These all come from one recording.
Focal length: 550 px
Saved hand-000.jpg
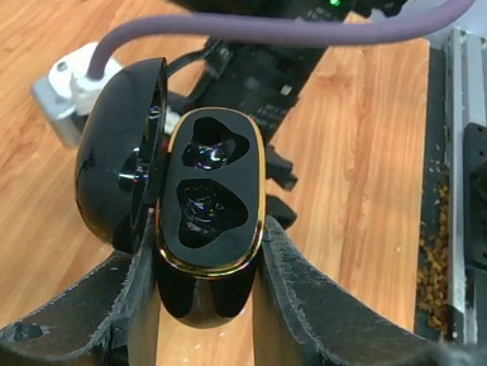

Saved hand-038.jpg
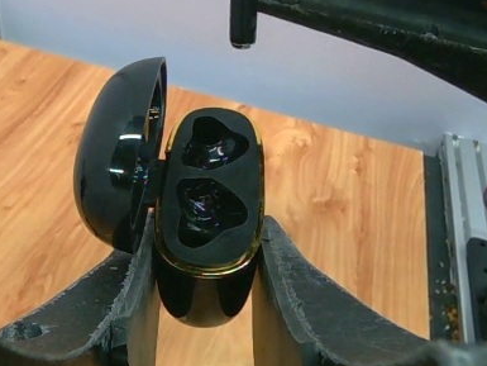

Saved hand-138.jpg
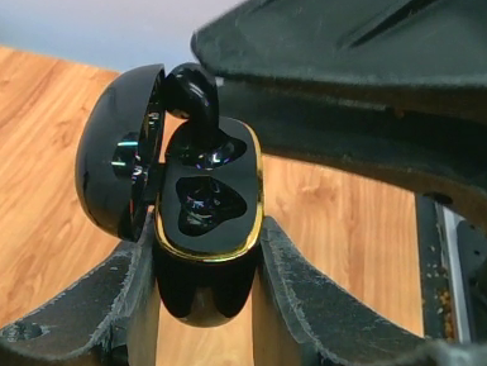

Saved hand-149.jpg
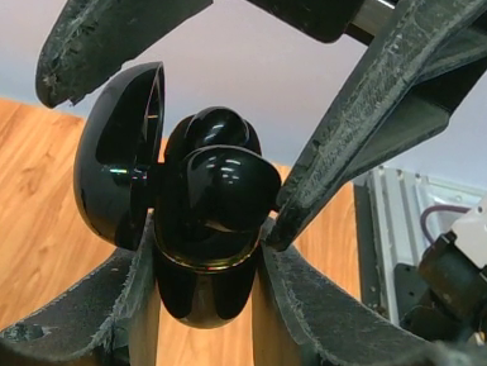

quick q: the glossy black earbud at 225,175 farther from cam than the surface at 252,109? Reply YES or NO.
NO.
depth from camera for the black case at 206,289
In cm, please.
11.2 centimeters.
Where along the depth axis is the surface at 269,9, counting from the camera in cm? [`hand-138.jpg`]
13.5 centimeters.
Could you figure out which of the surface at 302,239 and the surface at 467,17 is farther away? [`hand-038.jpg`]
The surface at 302,239.
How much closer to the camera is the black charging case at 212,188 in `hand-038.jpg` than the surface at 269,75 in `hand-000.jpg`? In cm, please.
17.7 centimeters.
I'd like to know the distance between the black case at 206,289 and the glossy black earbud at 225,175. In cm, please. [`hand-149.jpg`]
2.4 centimeters.
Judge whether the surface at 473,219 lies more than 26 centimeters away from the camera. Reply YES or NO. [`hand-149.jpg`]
YES.
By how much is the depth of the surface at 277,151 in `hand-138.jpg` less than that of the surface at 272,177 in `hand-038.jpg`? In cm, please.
51.3 centimeters.
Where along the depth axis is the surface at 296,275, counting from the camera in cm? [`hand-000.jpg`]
10.3 centimeters.
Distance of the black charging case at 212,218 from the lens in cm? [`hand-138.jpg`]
11.5 centimeters.
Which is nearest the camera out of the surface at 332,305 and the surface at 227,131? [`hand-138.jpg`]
The surface at 332,305.
